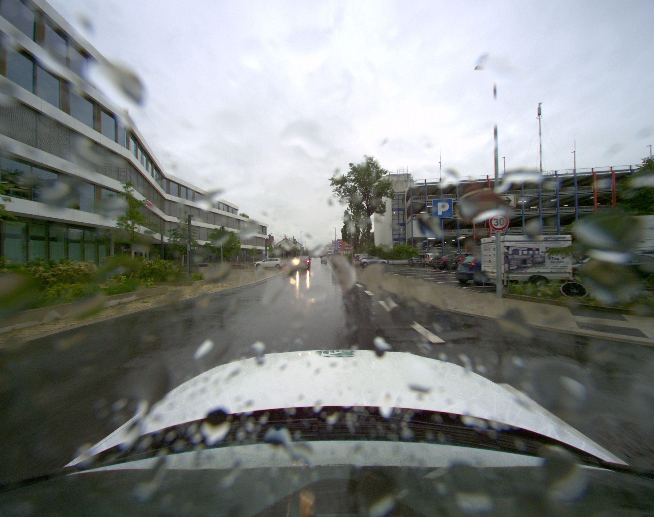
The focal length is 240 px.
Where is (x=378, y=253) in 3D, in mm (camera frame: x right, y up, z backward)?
(7879, 587, -41387)

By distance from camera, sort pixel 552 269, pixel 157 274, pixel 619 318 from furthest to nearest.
pixel 157 274 → pixel 552 269 → pixel 619 318

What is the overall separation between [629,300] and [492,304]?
3.19 meters

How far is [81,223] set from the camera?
2438cm

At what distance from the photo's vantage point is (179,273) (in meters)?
14.3

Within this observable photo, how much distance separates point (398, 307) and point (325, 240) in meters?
46.2

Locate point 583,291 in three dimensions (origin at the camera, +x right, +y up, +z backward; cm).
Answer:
(779, -104, -757)

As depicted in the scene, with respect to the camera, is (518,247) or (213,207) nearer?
(518,247)

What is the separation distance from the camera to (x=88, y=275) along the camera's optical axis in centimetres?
984

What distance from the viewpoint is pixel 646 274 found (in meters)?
9.83

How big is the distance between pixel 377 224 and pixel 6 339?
191 ft

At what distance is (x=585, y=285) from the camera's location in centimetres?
719

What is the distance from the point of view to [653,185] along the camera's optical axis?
34.2 m

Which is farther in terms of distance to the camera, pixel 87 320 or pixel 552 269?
pixel 552 269

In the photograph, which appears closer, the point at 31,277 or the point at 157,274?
the point at 31,277

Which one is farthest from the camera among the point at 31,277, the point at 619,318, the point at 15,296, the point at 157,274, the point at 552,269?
the point at 157,274

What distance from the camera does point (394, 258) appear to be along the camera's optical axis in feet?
135

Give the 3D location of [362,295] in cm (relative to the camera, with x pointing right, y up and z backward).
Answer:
(128, -157, -1013)

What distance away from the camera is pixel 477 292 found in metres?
9.35

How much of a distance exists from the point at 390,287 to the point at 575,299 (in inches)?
271

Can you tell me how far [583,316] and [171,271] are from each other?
1657 cm

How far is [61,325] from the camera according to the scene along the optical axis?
5648 mm

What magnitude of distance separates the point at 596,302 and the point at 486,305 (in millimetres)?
2597
